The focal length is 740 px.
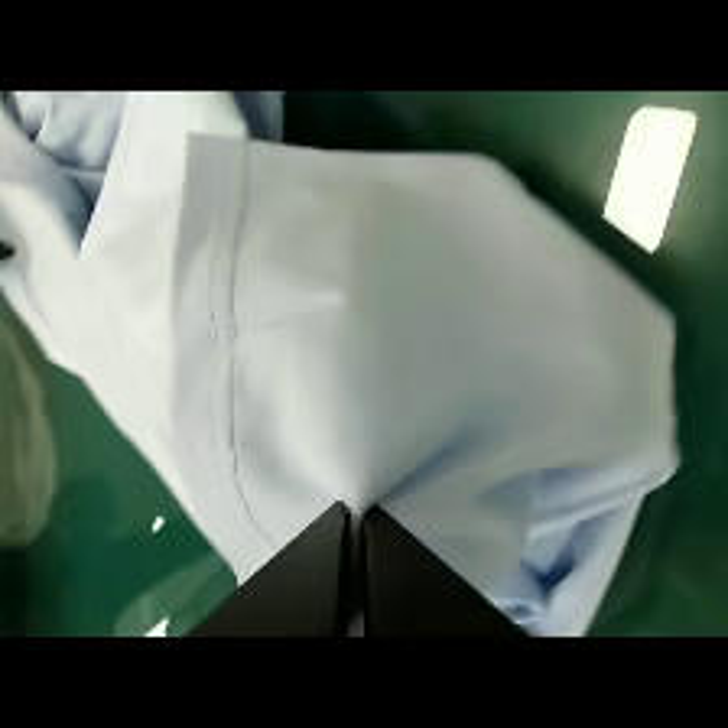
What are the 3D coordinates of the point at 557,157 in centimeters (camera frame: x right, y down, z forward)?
(8.1, -8.3, 24.9)

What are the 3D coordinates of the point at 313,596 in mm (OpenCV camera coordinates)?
(0, 36, 140)

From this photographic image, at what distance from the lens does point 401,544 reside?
6.42 inches

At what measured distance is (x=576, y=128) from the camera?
0.802 feet

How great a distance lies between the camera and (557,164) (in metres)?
0.250

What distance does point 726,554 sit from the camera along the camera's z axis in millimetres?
257

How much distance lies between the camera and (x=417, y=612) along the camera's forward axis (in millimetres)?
133

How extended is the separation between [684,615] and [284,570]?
19.0cm

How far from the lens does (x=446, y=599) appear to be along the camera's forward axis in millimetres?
138

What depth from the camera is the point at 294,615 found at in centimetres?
13.2

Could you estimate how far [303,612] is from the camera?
0.134m

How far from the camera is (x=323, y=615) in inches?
5.27

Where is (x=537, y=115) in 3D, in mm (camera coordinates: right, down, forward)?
(74, -97, 250)

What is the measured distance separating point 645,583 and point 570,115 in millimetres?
169
